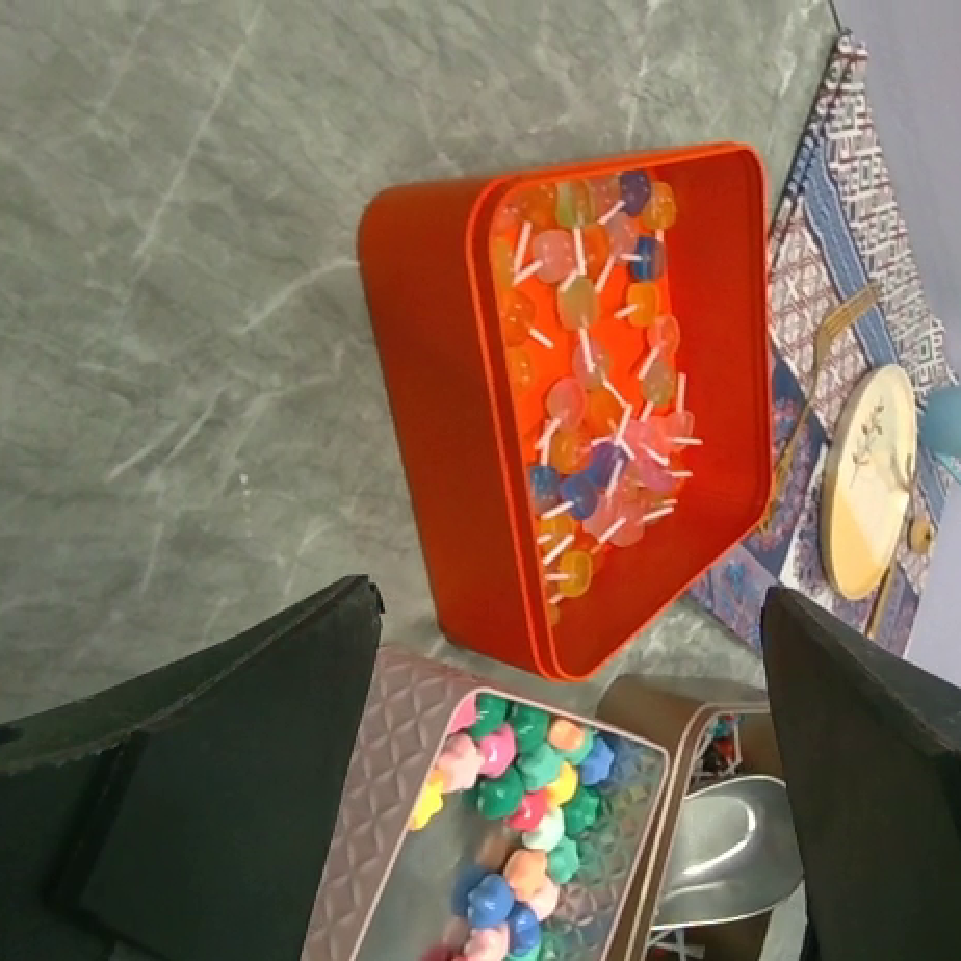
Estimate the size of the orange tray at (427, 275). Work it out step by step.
Physical size ≈ 18.5 cm
Opposite edges: (554, 167), (620, 645)
Apparent size = √((620 - 554)² + (645 - 167)²) = 483 px
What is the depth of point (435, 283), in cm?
25.2
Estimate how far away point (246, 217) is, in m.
0.237
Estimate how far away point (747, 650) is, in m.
0.578
